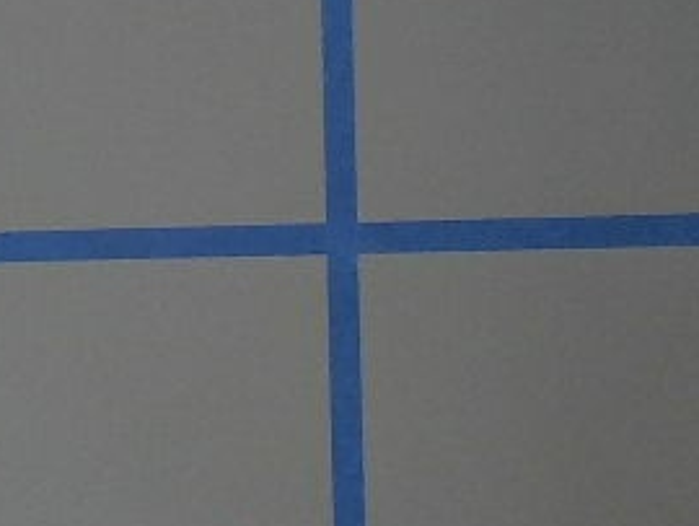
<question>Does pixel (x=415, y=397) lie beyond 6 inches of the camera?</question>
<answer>Yes.</answer>
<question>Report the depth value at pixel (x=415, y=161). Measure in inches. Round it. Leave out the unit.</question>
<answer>15</answer>
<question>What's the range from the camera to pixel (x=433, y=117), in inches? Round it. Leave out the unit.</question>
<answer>15</answer>
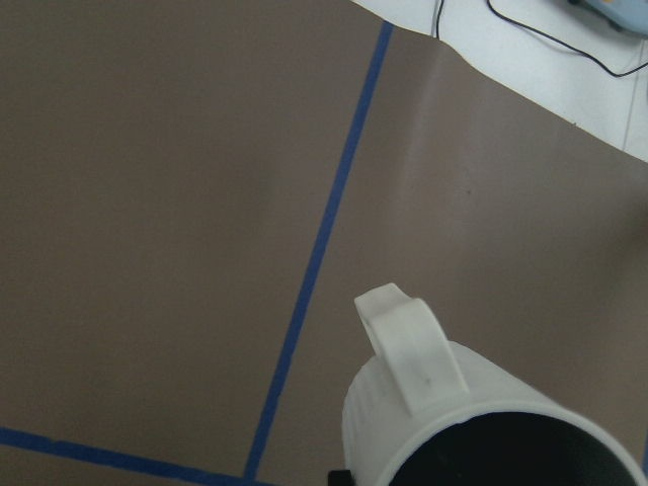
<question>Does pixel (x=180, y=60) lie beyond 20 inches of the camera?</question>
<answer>No.</answer>
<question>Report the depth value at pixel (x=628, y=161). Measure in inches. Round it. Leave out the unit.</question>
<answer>20</answer>
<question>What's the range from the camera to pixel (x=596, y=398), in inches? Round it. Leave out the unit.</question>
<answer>18</answer>
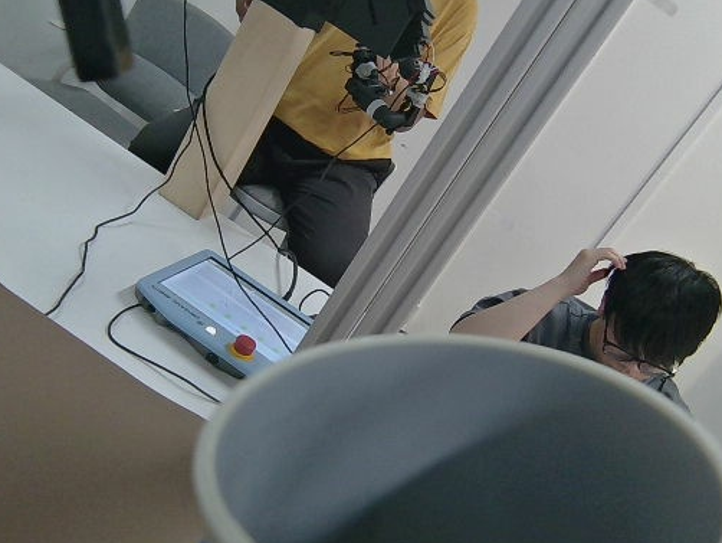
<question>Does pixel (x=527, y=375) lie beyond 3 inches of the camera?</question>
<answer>Yes.</answer>
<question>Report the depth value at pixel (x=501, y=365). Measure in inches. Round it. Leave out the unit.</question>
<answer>5</answer>
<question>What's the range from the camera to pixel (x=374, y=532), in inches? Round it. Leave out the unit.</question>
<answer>6</answer>
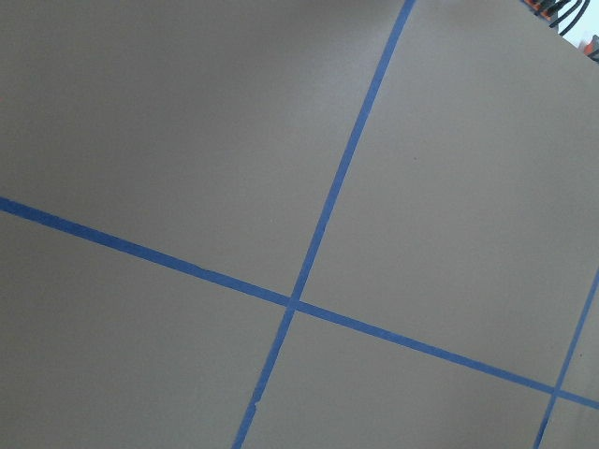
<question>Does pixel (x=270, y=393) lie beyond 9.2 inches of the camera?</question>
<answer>Yes.</answer>
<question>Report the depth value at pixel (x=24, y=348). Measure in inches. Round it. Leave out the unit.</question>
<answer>14</answer>
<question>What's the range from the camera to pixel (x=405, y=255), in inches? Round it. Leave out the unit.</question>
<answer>18</answer>
